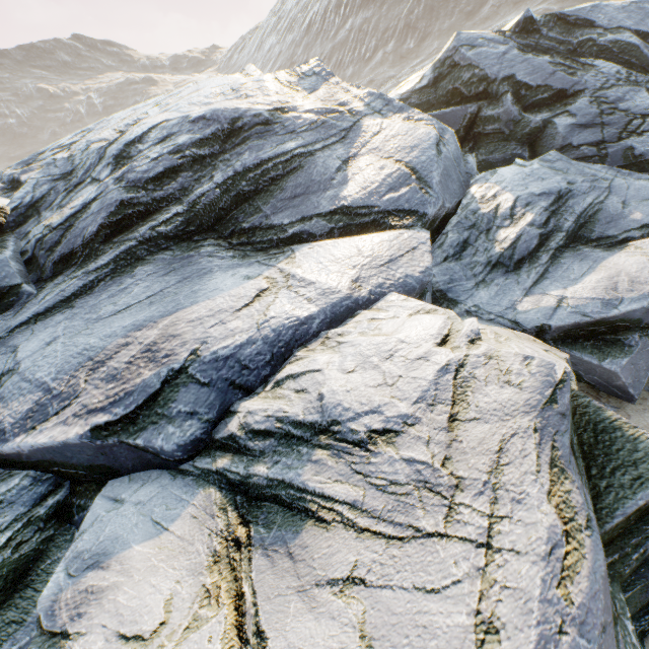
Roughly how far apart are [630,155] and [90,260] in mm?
16509

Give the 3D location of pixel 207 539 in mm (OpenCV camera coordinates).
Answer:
(-1433, 2637, 3971)

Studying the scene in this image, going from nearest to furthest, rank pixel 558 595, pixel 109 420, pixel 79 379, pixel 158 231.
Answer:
pixel 558 595
pixel 109 420
pixel 79 379
pixel 158 231

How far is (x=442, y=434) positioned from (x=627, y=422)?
2.33 metres

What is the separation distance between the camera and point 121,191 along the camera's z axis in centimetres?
862

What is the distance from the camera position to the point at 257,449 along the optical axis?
443cm

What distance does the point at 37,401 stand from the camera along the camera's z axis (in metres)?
5.62

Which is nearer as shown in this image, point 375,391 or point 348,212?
point 375,391

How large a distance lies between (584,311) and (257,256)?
24.3ft

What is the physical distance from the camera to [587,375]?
7.04 m

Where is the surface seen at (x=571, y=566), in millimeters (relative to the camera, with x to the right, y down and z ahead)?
(1899, 1860, 2496)

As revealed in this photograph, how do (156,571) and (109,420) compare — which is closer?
(156,571)

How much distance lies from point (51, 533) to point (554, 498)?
7314 mm

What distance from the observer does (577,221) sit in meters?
8.33

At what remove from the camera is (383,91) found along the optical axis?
51.7m

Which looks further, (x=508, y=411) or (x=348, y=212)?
(x=348, y=212)

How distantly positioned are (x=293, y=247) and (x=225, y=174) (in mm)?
3128

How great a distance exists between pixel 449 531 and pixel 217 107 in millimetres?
11950

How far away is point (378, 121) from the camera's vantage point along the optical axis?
1048 centimetres

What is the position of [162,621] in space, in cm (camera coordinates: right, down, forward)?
(-167, 306, 335)

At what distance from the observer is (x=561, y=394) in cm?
336

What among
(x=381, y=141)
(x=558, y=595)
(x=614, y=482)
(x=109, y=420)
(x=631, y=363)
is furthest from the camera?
(x=381, y=141)

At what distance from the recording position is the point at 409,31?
61.2m
